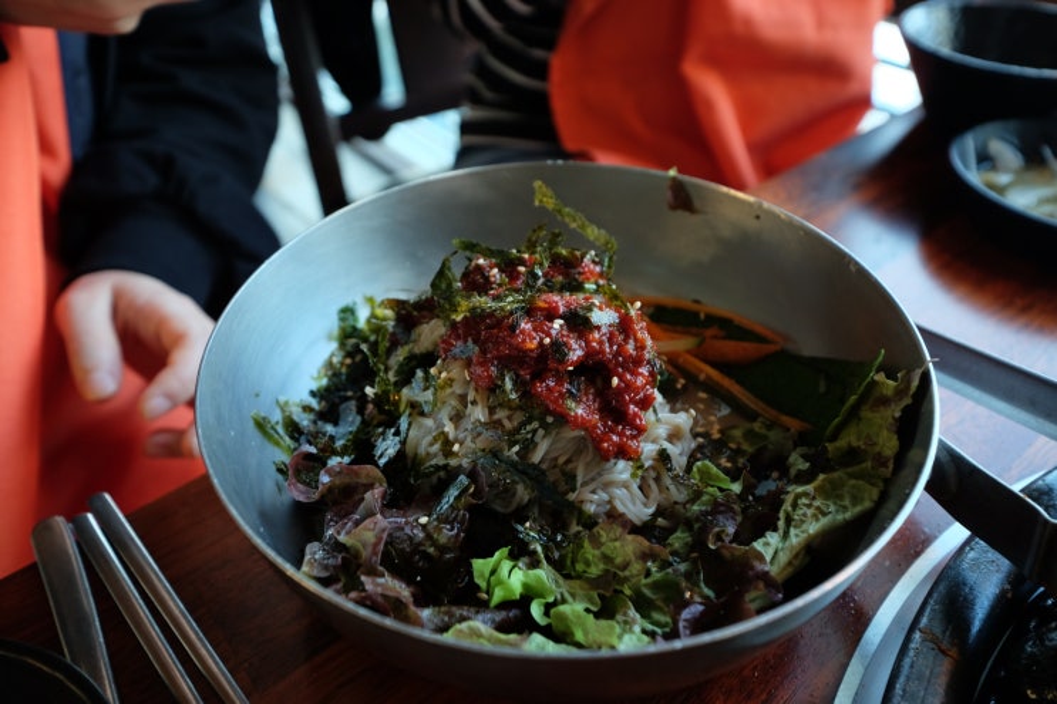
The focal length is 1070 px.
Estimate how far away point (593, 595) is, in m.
0.31
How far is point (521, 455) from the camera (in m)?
0.36
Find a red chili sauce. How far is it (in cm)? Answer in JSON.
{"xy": [562, 352], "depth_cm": 34.8}
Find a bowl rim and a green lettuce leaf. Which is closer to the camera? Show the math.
Bowl rim: at (652, 650), depth ~ 26.0 cm
Green lettuce leaf: at (845, 475), depth ~ 33.4 cm
Compare the depths: 26.0 < 33.4
Answer: bowl rim
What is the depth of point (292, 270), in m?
0.39
